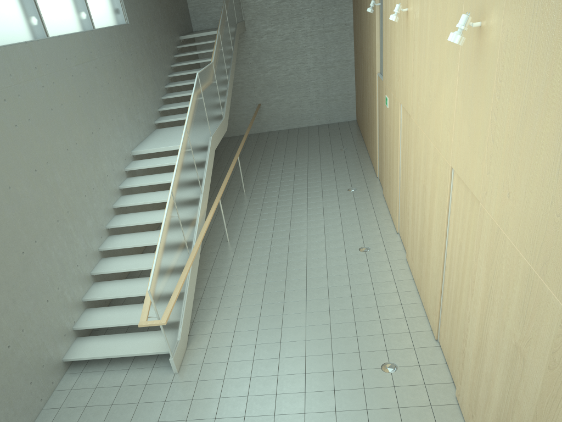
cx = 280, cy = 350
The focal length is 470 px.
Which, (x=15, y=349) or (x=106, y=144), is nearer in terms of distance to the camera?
(x=15, y=349)

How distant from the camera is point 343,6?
13.3 m

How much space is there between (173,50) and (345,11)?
5284mm

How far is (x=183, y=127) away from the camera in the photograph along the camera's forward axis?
981cm

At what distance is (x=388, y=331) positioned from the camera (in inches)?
231

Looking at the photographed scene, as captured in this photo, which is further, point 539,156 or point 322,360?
point 322,360

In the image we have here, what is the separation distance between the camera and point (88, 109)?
23.6ft

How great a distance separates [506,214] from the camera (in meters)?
3.07

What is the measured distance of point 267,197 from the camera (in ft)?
34.0

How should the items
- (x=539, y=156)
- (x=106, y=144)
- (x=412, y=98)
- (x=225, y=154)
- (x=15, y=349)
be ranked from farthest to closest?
1. (x=225, y=154)
2. (x=106, y=144)
3. (x=412, y=98)
4. (x=15, y=349)
5. (x=539, y=156)

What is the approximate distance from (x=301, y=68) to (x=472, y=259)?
42.6ft

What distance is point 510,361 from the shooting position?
321 cm

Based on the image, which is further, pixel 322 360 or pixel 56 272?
pixel 56 272

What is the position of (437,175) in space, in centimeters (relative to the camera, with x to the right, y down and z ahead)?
(163, -182, 486)

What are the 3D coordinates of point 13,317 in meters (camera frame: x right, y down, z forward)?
(-2.97, -0.37, 5.17)

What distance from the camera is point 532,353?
9.32ft

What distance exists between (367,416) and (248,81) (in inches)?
532

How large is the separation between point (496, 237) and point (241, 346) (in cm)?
347

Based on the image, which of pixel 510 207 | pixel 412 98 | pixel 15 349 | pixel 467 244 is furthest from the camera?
pixel 412 98

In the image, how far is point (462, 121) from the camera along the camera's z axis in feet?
12.7

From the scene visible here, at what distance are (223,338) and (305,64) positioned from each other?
11.8 metres

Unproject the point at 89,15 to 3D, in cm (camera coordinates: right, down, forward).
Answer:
(-310, -543, 755)

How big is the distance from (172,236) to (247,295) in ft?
4.97
